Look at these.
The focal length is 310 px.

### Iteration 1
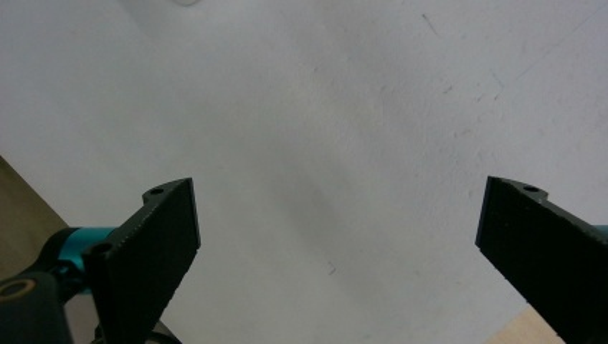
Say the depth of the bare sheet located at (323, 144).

18.2 centimeters from the camera.


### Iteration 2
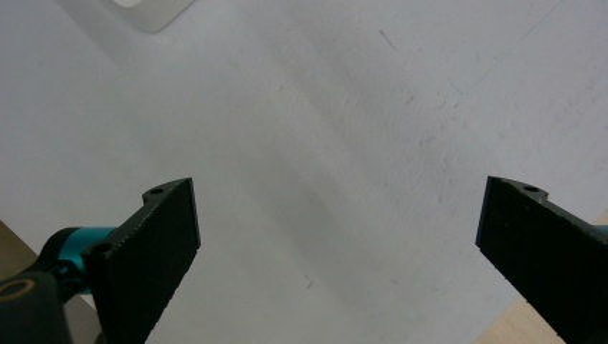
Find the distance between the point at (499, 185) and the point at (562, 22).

Just about 18.3 centimeters.

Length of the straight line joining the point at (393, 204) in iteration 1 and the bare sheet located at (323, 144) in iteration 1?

Somewhere around 5.5 centimeters.

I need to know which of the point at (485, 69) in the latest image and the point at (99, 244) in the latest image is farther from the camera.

The point at (485, 69) in the latest image, I'd say.

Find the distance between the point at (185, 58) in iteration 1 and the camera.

17.5 centimeters from the camera.

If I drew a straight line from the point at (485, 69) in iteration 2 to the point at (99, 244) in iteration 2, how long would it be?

roughly 21.7 centimeters

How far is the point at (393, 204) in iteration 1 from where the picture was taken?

It's roughly 18.6 centimeters from the lens.

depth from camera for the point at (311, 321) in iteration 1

Somewhere near 19.0 centimeters.

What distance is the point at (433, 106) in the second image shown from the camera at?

Looks like 19.1 centimeters.

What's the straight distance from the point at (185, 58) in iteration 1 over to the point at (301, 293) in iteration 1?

Roughly 15.3 centimeters.

